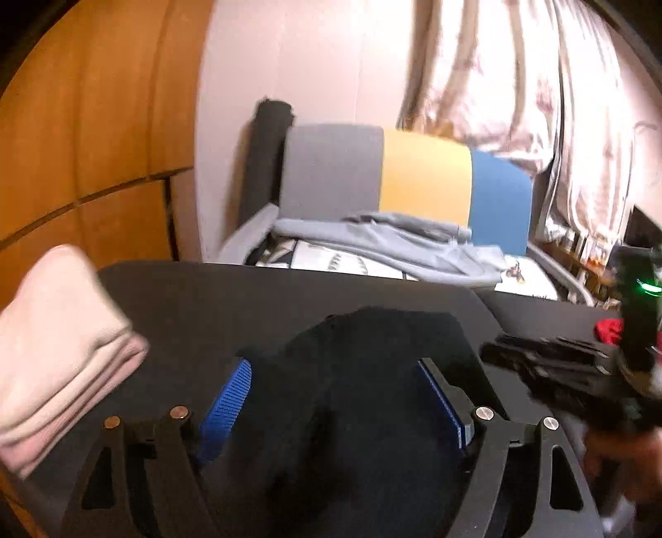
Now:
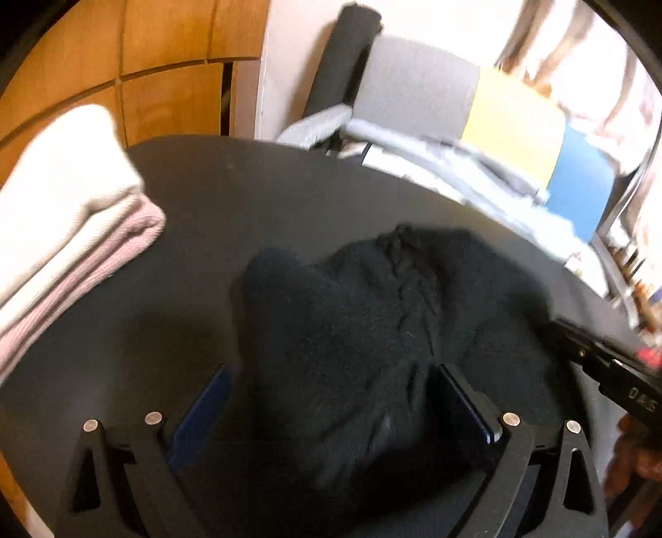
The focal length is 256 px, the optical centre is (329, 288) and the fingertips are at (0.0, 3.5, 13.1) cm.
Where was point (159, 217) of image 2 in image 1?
[144, 346]
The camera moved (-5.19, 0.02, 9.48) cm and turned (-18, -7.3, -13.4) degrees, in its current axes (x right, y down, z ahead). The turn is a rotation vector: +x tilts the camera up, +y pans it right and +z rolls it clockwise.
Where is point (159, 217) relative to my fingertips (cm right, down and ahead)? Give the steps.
In image 1: (144, 346)
Lens distortion: too large to triangulate
Depth ≈ 18.1 cm
Right of the camera ≈ -14.9 cm
Down from the camera ≈ -6.2 cm
Offset = (right, down, depth) − fingertips = (-14.9, -6.2, 18.1) − (0.0, 3.5, 13.1) = (-14.9, -9.7, 5.0) cm
Between the fingers? no
